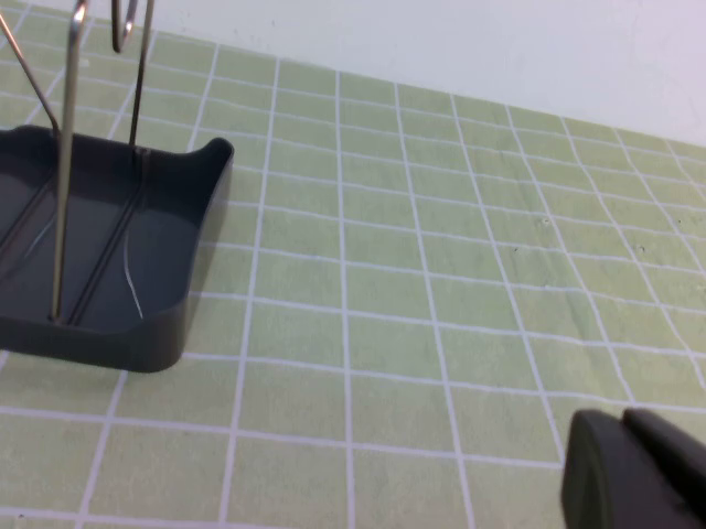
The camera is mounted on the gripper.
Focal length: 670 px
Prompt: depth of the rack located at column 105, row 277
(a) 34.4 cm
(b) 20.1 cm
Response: a

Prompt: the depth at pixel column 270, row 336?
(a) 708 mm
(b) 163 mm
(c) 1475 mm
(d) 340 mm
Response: d

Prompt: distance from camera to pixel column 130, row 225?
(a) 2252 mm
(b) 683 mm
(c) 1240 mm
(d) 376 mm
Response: d

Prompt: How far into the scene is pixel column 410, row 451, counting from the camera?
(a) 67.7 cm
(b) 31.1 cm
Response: b

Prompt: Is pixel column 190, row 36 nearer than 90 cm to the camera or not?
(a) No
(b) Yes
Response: b

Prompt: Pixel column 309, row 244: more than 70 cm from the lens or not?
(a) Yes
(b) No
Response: b

